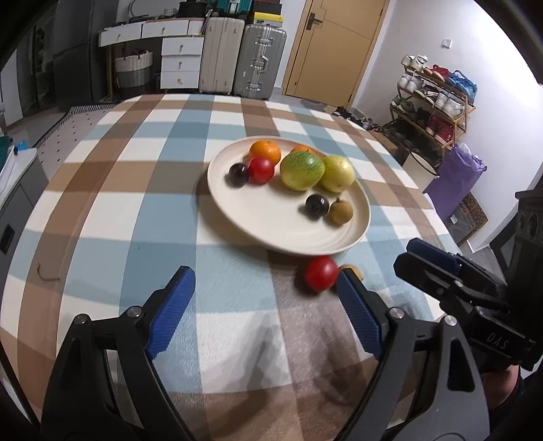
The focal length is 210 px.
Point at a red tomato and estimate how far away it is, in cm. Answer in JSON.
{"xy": [321, 273], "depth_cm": 16.1}
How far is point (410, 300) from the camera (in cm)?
18.2
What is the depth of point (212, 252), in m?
0.175
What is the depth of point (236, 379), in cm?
10.8
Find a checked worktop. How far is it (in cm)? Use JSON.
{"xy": [101, 210], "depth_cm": 16.9}
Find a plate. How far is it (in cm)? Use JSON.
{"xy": [271, 231], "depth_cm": 20.3}
